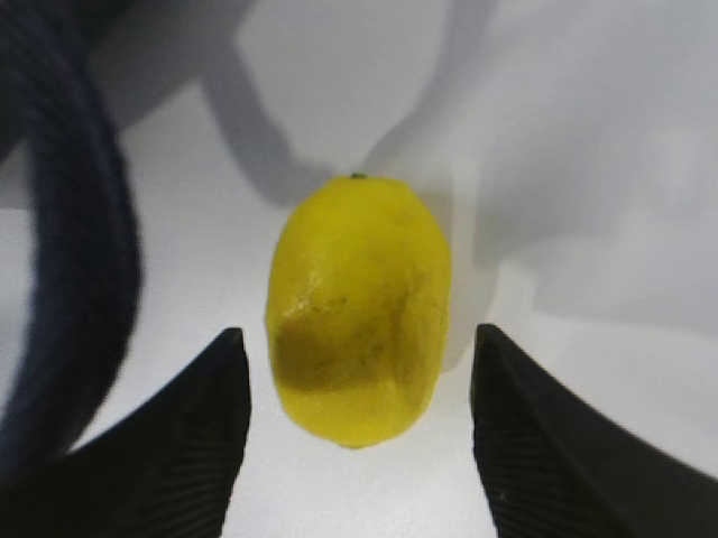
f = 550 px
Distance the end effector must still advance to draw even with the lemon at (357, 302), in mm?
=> 16mm
